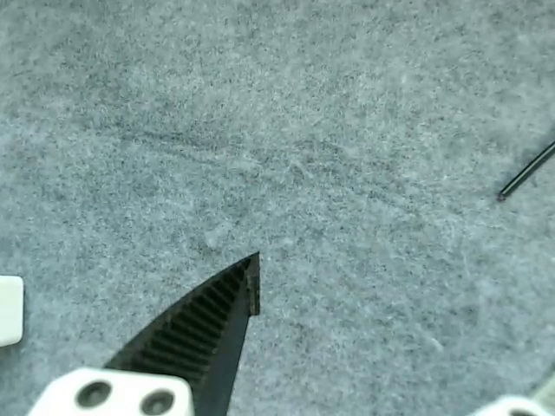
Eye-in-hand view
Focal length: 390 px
Operator: Do you think the spot at column 143, row 354 or the spot at column 136, row 244 is closer to the camera?
Robot: The spot at column 143, row 354
Operator: How long would a straight line from the white block at column 9, row 307 to the spot at column 166, row 95 be? Spell it out.
Robot: Four inches
Operator: Say the depth of the spot at column 450, row 197. Spell it out.
Robot: Six inches
Operator: Estimate depth: the spot at column 417, row 348. Spell it out.
Robot: Six inches
